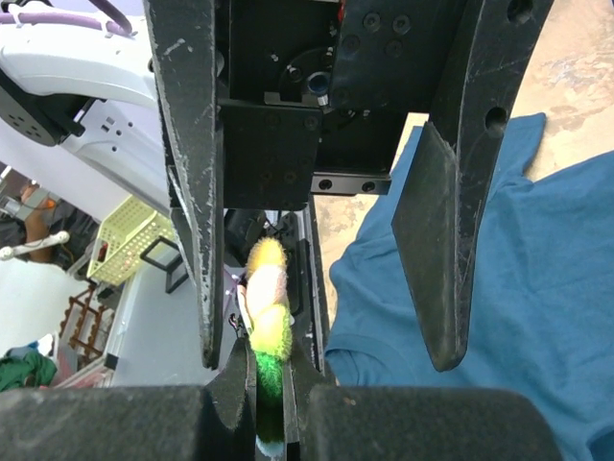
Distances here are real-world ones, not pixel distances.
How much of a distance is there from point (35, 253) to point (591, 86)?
1.928 meters

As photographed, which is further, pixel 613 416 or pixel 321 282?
pixel 321 282

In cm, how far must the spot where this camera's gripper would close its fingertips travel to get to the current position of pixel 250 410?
6.2

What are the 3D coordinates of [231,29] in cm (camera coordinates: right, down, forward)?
(-2.4, -6.4, 13.2)

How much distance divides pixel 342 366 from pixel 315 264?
0.175 meters

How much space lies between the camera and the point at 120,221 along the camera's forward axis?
3.778 feet

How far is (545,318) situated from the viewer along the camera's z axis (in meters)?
0.351

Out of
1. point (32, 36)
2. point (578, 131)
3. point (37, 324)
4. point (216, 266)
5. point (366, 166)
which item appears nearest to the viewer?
point (216, 266)

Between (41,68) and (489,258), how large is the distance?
434 mm

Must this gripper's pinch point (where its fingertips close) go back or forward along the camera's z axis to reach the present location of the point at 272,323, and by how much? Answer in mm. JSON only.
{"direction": "back", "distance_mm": 30}

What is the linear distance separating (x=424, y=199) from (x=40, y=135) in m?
0.410

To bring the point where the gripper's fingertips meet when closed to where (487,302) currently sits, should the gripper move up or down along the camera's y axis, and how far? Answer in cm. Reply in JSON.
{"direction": "down", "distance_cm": 2.6}

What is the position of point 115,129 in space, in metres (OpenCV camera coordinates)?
(-0.210, -0.111, 0.443)

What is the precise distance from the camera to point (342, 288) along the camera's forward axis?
512 mm

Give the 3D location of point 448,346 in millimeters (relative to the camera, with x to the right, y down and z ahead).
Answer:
(43, 36, 131)

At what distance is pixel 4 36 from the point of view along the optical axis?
32.6 cm

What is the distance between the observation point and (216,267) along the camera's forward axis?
12.1 centimetres

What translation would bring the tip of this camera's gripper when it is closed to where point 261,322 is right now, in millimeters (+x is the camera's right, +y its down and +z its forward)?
(0, -12, -29)

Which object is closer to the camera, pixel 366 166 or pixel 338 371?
pixel 366 166

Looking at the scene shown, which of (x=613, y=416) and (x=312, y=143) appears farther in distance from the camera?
(x=613, y=416)

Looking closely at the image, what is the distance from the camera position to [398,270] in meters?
0.489

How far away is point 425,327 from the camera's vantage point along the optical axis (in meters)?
0.143

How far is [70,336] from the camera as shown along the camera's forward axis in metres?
2.616

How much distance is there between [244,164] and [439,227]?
0.248 ft

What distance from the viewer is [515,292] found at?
37.5 cm

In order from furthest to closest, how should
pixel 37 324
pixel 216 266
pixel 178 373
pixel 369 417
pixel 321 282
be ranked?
1. pixel 37 324
2. pixel 178 373
3. pixel 321 282
4. pixel 216 266
5. pixel 369 417

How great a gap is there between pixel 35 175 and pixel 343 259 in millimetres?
924
